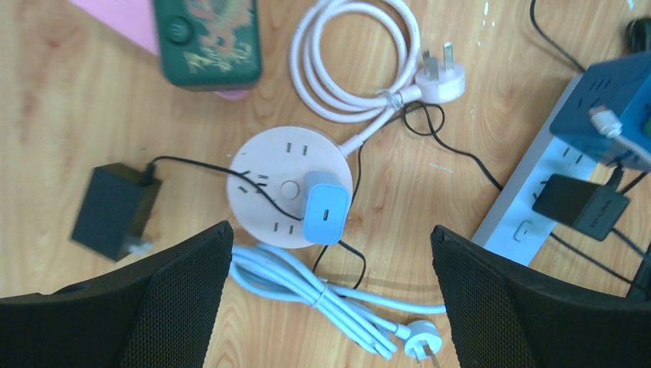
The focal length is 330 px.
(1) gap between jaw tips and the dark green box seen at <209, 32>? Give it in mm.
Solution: 128 millimetres.
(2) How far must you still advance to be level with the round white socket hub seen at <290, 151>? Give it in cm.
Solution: 10.5 centimetres.
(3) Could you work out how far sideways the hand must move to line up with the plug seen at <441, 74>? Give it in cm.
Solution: Right 8.0 centimetres.
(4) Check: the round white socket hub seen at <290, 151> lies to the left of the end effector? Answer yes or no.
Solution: Yes.
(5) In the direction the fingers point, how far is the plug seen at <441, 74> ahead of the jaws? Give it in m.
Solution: 0.141 metres.
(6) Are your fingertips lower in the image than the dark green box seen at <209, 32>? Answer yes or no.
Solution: Yes.
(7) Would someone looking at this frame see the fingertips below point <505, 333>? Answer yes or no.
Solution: No.
